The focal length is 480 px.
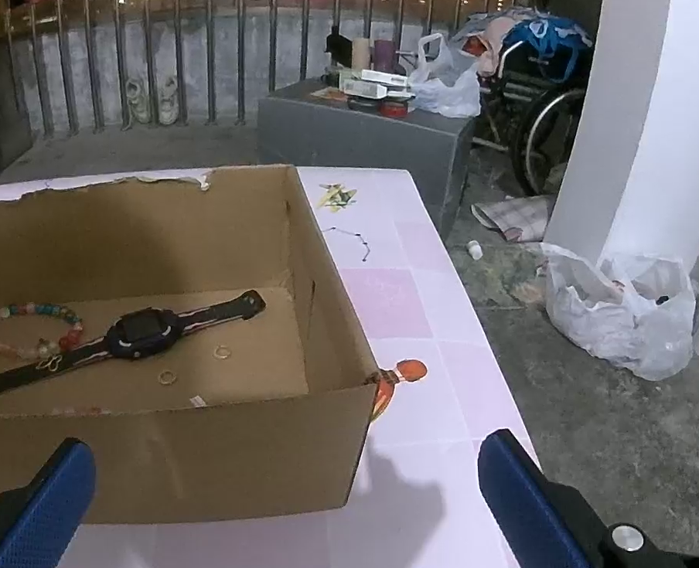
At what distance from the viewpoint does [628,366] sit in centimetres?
107.1

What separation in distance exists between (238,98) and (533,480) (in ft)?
7.762

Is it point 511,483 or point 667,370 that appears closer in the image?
point 511,483

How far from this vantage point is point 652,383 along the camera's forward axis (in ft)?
3.424

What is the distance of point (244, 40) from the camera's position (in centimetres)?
201.5

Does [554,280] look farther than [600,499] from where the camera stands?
Yes

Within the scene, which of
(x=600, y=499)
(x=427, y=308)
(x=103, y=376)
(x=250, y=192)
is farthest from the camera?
(x=600, y=499)

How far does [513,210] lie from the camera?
1550 millimetres

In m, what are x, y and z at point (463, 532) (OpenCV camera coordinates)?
(0.070, 0.141, 0.244)

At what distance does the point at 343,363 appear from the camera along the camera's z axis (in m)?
0.220

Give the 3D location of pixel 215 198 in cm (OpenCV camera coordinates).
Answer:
(-10.0, -6.6, 34.7)

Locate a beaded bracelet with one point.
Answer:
(34, 332)

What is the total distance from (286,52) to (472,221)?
1253 mm

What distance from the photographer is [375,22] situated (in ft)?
6.735

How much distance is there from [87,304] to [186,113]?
2.080 metres

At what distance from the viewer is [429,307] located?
1.338ft

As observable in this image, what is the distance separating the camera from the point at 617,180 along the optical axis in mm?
1108

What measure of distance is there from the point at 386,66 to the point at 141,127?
1.423 metres

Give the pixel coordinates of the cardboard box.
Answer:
(103, 464)

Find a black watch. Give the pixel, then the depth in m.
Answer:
(134, 340), 0.317 m
